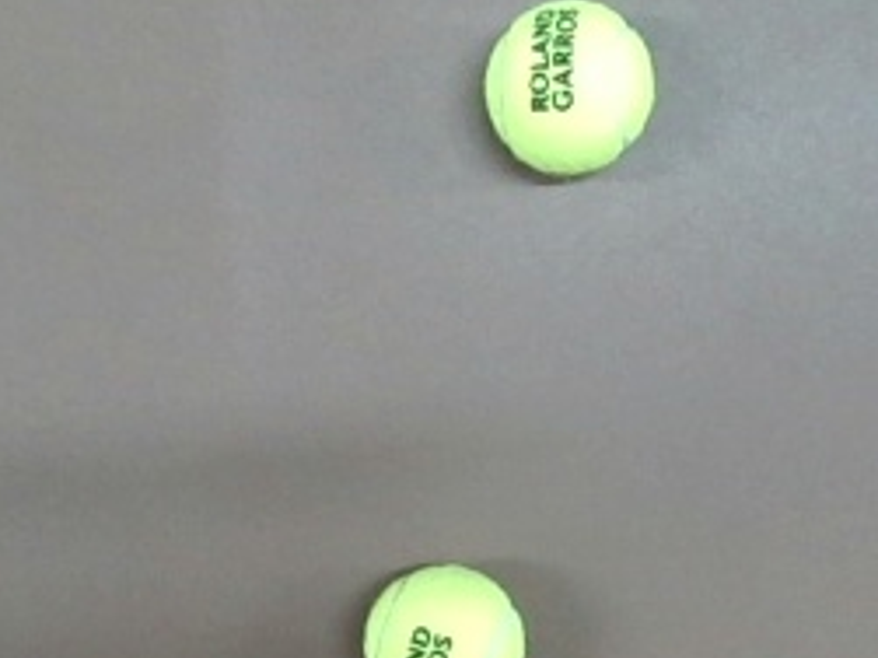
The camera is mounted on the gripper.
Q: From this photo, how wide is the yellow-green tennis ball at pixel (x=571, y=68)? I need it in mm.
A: It's about 66 mm across.
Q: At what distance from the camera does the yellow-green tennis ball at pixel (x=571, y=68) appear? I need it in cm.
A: The yellow-green tennis ball at pixel (x=571, y=68) sits about 52.1 cm away.
